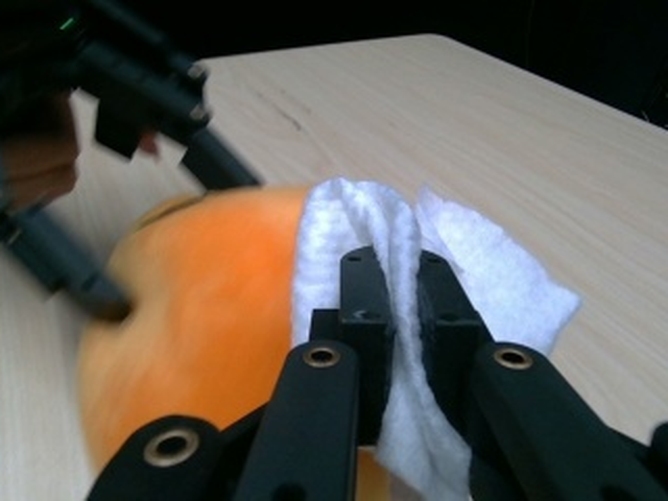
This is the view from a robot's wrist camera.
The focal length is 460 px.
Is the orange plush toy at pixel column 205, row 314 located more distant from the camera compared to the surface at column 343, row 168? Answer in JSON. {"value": false}
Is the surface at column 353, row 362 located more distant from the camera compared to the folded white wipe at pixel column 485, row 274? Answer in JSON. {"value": false}
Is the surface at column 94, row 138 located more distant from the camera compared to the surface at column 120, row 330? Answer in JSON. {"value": true}
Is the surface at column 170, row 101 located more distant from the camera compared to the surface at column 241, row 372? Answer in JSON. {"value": true}
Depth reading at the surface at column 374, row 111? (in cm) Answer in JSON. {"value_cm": 43.7}
